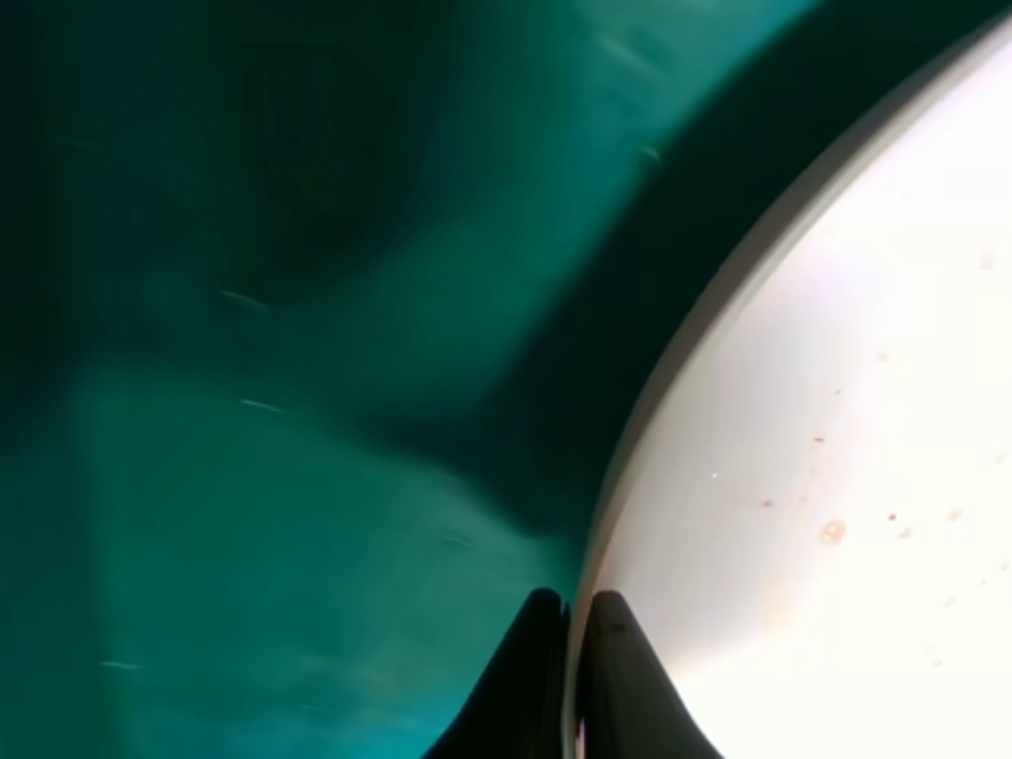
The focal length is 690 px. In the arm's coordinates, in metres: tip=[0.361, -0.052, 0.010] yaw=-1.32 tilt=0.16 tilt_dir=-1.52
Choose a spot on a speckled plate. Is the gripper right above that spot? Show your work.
Speckled plate: at (951, 424)
Where the gripper would land: (553, 551)
Gap right in the image: about 0.053 m
Gap up in the image: about 0.027 m
Image right, in the arm's axes = (cos(yaw), sin(yaw)) = (cos(-1.32), sin(-1.32)) = (0.248, -0.969)
Image up, in the arm's axes = (-sin(yaw), cos(yaw)) = (0.969, 0.248)
Move = gap right * image right + gap up * image up = 0.053 * (0.248, -0.969) + 0.027 * (0.969, 0.248) = (0.039, -0.045) m
Goal = tip + move = (0.361, -0.052) + (0.039, -0.045) = (0.400, -0.097) m
Distance to move = sqrt(0.039^2 + (-0.045)^2) = 0.060 m
Lined up (within 0.02 m)? 0.060 >= 0.02, so no
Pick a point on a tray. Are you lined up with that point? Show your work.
Tray: at (216, 424)
Where the gripper would land: (553, 551)
Gap right in the image: about -0.045 m
Gap up in the image: about 0.027 m
Image right, in the arm's axes = (cos(yaw), sin(yaw)) = (cos(-1.32), sin(-1.32)) = (0.248, -0.969)
Image up, in the arm's axes = (-sin(yaw), cos(yaw)) = (0.969, 0.248)
Move = gap right * image right + gap up * image up = -0.045 * (0.248, -0.969) + 0.027 * (0.969, 0.248) = (0.015, 0.050) m
Goal = tip + move = (0.361, -0.052) + (0.015, 0.050) = (0.376, -0.002) m
Distance to move = sqrt(0.015^2 + 0.050^2) = 0.052 m
Lined up (within 0.02 m)? 0.052 >= 0.02, so no
